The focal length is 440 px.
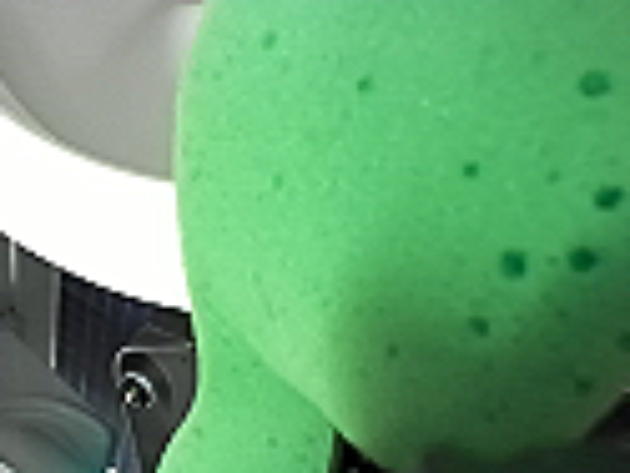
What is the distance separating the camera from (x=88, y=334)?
3.470 ft

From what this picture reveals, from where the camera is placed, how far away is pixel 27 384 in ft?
2.783

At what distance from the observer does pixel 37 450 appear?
76.1 cm

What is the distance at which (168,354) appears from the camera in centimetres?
53.0

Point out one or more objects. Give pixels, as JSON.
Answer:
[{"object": "bright green sponge", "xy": [430, 228]}]

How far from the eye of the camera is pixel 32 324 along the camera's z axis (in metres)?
1.026

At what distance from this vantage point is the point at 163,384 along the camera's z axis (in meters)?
0.548

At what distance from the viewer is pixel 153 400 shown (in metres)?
0.558

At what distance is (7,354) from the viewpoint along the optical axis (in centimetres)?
88.0
